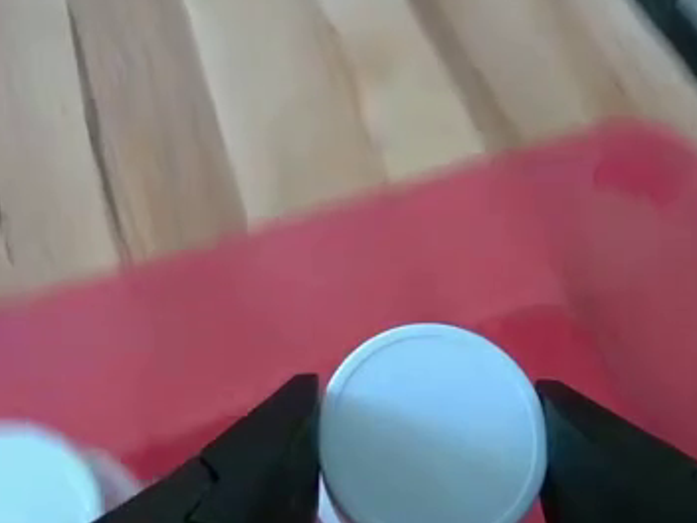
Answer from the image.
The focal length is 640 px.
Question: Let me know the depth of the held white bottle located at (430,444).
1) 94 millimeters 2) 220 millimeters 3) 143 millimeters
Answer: 1) 94 millimeters

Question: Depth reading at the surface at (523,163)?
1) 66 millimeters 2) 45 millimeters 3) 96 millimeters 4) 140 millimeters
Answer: 4) 140 millimeters

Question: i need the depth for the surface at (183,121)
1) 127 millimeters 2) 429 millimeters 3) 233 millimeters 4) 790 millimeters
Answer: 3) 233 millimeters

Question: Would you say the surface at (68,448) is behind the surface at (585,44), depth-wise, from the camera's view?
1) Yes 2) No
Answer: 2) No

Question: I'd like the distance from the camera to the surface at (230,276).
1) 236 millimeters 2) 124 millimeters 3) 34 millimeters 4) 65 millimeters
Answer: 2) 124 millimeters

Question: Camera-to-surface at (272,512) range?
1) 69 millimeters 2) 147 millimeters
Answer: 1) 69 millimeters

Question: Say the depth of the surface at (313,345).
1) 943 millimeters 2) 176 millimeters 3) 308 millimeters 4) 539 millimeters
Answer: 2) 176 millimeters

